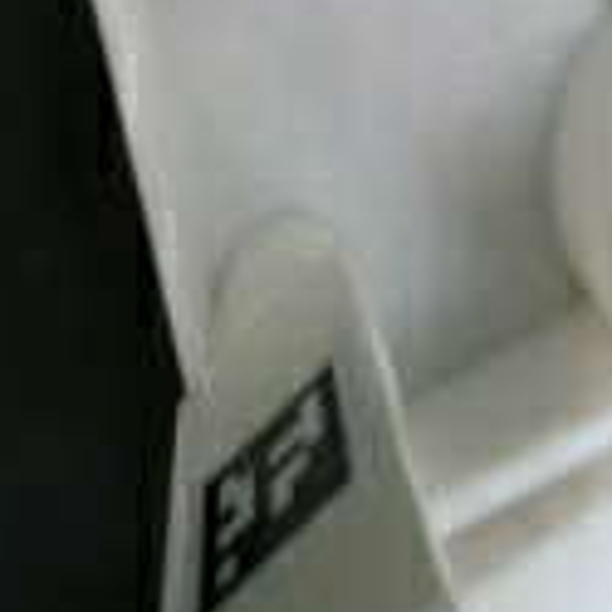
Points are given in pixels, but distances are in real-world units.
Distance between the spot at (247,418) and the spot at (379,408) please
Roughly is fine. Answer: approximately 24 mm
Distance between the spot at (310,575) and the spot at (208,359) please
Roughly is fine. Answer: approximately 50 mm
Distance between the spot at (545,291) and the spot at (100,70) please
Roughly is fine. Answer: approximately 87 mm
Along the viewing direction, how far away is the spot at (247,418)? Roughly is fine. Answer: approximately 107 mm
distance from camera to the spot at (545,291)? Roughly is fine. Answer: approximately 150 mm
